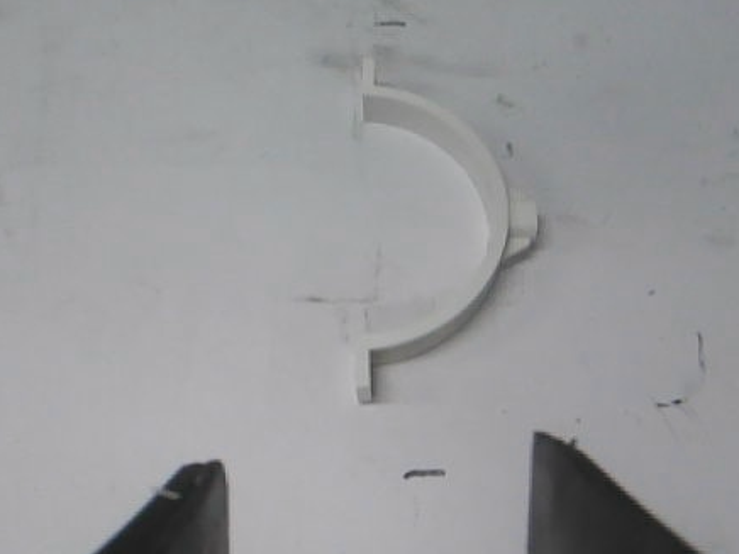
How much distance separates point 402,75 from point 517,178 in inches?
2.98

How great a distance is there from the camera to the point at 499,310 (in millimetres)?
341

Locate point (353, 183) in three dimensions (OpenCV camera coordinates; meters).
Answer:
(-0.007, -0.041, 0.368)

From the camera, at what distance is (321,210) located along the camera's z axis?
0.362 m

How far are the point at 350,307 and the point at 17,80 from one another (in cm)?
19.2

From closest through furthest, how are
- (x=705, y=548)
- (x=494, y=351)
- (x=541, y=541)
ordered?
(x=541, y=541), (x=705, y=548), (x=494, y=351)

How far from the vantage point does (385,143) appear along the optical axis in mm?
377

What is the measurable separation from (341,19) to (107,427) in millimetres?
220

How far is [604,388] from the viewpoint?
0.326 meters

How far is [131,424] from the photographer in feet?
1.058

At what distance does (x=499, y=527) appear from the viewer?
0.996 feet

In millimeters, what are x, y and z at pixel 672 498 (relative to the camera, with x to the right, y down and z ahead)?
(111, 82, 307)

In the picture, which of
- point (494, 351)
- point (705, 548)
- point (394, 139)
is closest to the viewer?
point (705, 548)

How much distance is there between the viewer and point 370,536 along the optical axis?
0.303 m

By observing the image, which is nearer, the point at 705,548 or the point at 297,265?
the point at 705,548

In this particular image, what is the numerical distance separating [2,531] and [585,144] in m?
0.285

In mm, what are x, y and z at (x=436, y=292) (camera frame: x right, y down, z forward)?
(28, 6, 346)

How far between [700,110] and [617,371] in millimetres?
134

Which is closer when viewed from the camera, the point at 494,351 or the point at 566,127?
the point at 494,351

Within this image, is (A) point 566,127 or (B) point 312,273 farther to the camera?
(A) point 566,127

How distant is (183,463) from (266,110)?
164 mm

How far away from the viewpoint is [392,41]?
401mm

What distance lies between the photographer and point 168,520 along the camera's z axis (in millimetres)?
93
